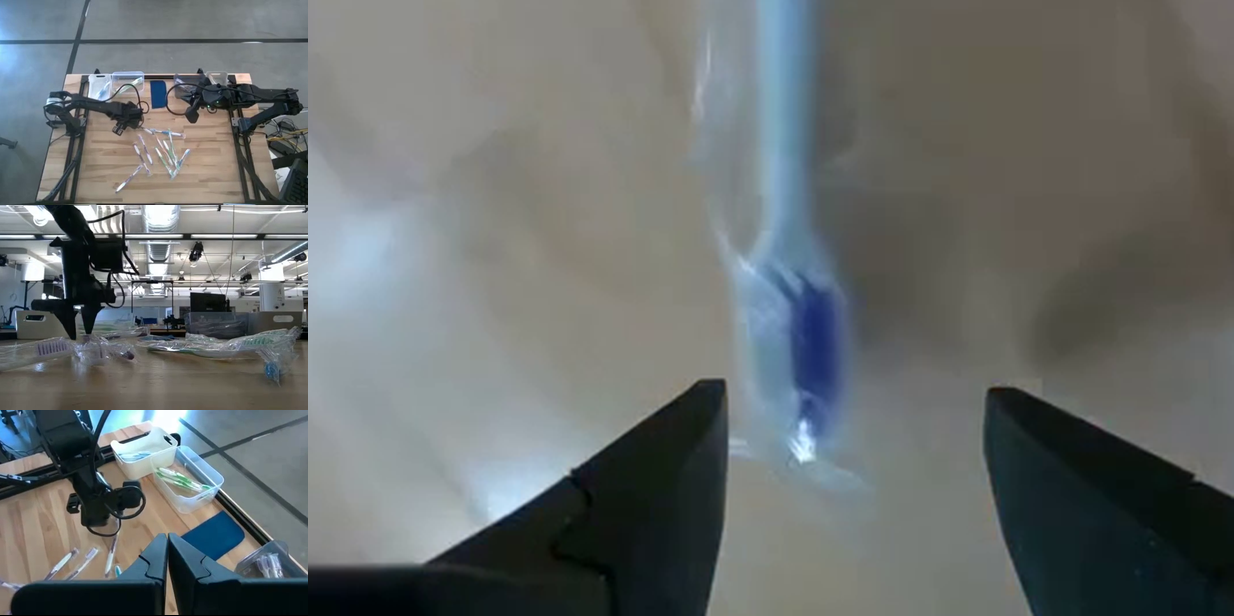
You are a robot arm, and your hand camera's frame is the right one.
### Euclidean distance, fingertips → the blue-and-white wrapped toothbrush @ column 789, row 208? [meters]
0.032

